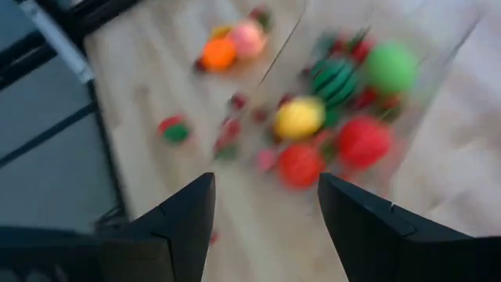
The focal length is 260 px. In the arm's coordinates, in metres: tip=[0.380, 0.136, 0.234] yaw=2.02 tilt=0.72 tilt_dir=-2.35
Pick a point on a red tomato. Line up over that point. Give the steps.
Red tomato: pixel (301, 164)
Going straight down, the gripper lands at: (310, 208)
Offset right in the image ≈ -0.005 m
Offset up in the image ≈ 0.048 m
Image right, in the arm's axes = (cos(yaw), sin(yaw)) = (cos(2.02), sin(2.02)) = (-0.434, 0.901)
Image up, in the arm's axes = (-sin(yaw), cos(yaw)) = (-0.901, -0.434)
Move = offset right × image right + offset up × image up = -0.005 × (-0.434, 0.901) + 0.048 × (-0.901, -0.434) = (-0.041, -0.025) m
New position = tip + move = (0.380, 0.136) + (-0.041, -0.025) = (0.339, 0.111) m
Length of the move = √((-0.041)² + (-0.025)²) = 0.048 m
Lined up to begin with (within 0.02 m)? 0.048 ≥ 0.02, so no
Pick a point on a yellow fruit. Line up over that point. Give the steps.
Yellow fruit: pixel (300, 117)
Going straight down, the gripper lands at: (310, 208)
Offset right in the image ≈ -0.003 m
Offset up in the image ≈ 0.108 m
Image right, in the arm's axes = (cos(yaw), sin(yaw)) = (cos(2.02), sin(2.02)) = (-0.434, 0.901)
Image up, in the arm's axes = (-sin(yaw), cos(yaw)) = (-0.901, -0.434)
Move = offset right × image right + offset up × image up = -0.003 × (-0.434, 0.901) + 0.108 × (-0.901, -0.434) = (-0.096, -0.050) m
New position = tip + move = (0.380, 0.136) + (-0.096, -0.050) = (0.284, 0.086) m
Length of the move = √((-0.096)² + (-0.050)²) = 0.108 m
Lined up to begin with (within 0.02 m)? 0.108 ≥ 0.02, so no
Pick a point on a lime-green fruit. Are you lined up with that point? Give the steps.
Lime-green fruit: pixel (392, 61)
Going straight down, the gripper lands at: (310, 208)
Offset right in the image ≈ 0.112 m
Offset up in the image ≈ 0.171 m
Image right, in the arm's axes = (cos(yaw), sin(yaw)) = (cos(2.02), sin(2.02)) = (-0.434, 0.901)
Image up, in the arm's axes = (-sin(yaw), cos(yaw)) = (-0.901, -0.434)
Move = offset right × image right + offset up × image up = 0.112 × (-0.434, 0.901) + 0.171 × (-0.901, -0.434) = (-0.203, 0.027) m
New position = tip + move = (0.380, 0.136) + (-0.203, 0.027) = (0.177, 0.163) m
Length of the move = √((-0.203)² + 0.027²) = 0.205 m
Lined up (within 0.02 m)? 0.205 ≥ 0.02, so no
